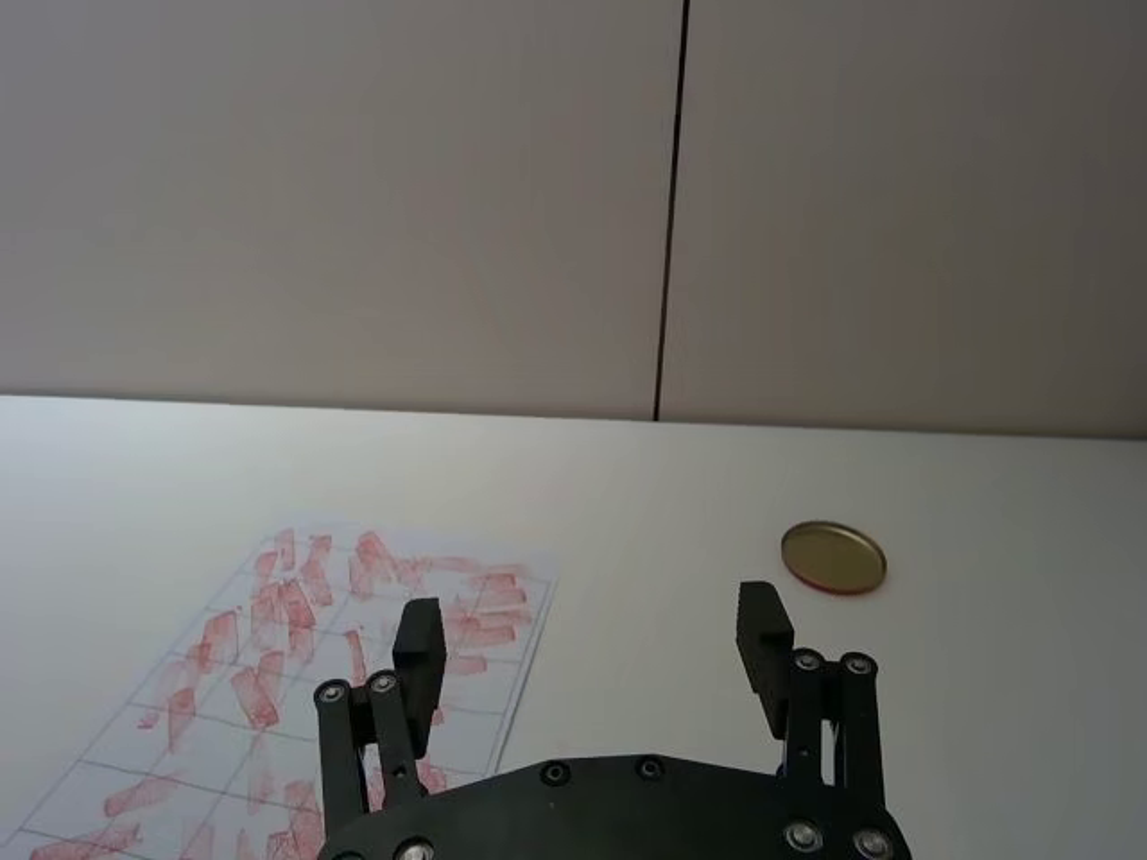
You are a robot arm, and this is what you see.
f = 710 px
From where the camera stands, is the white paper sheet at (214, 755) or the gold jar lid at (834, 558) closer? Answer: white paper sheet
